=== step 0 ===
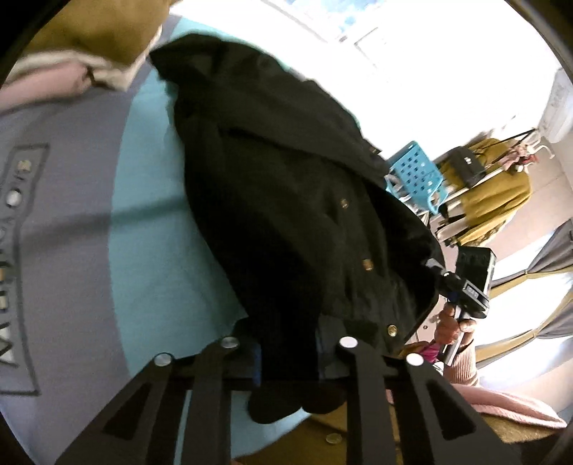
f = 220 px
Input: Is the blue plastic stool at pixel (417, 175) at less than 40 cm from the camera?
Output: no
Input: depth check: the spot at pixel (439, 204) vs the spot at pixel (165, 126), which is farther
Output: spot at pixel (439, 204)
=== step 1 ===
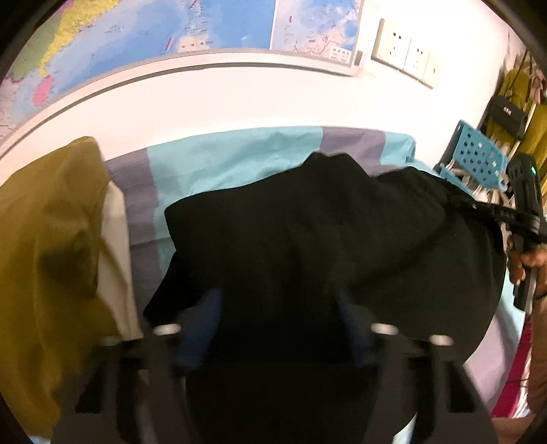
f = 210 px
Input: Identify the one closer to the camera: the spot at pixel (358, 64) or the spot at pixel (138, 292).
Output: spot at pixel (138, 292)
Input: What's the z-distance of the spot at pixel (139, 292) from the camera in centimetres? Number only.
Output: 15.1
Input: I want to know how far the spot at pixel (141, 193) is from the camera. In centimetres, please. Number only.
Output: 21.5
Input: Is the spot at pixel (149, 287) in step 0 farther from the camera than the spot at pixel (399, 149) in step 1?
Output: no
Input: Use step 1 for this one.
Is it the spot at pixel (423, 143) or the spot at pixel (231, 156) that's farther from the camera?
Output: spot at pixel (423, 143)
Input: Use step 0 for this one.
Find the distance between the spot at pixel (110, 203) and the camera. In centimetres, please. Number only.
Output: 9.6
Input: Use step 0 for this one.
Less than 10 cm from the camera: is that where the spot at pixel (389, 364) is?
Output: yes
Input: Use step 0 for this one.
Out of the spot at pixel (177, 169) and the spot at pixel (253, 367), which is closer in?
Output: spot at pixel (253, 367)
